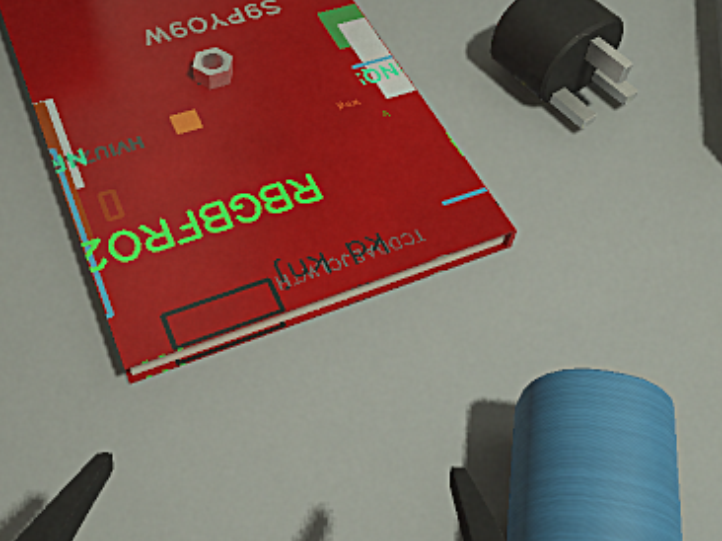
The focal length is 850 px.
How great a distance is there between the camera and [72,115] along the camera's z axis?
11.31 inches

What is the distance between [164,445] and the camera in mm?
232

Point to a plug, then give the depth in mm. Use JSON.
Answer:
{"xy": [598, 504], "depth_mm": 188}

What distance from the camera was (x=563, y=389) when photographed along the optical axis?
0.21 m

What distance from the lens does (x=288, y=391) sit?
0.802 feet

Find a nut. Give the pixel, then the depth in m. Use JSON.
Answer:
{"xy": [210, 74], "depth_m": 0.294}

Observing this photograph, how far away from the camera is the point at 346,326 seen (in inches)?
10.17

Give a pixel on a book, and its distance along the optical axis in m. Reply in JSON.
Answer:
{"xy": [243, 158], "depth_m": 0.281}
